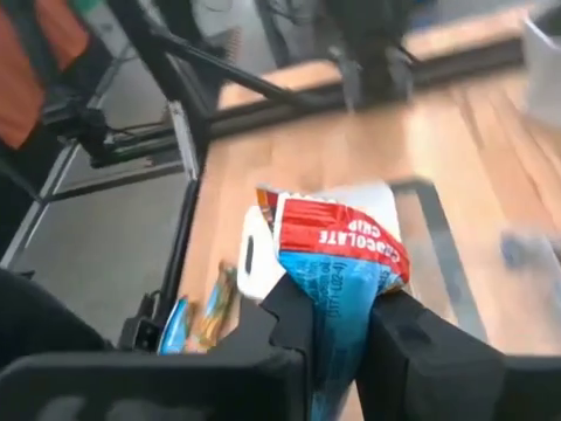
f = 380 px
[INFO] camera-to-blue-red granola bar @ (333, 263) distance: 8 cm
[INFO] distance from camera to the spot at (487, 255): 46 cm
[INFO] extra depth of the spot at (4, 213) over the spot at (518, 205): 171 cm
